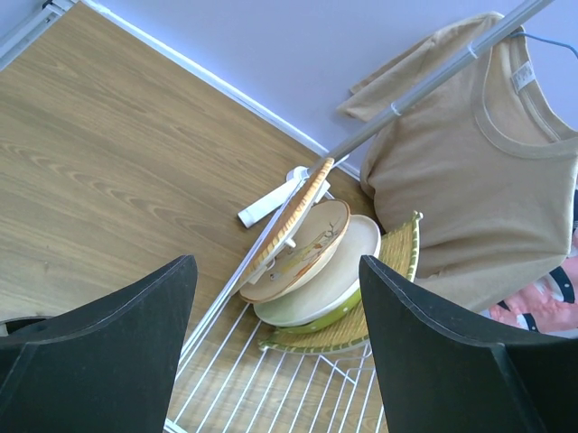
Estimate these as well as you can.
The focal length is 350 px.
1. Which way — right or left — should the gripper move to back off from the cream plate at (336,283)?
left
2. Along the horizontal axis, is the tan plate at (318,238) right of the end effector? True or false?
true
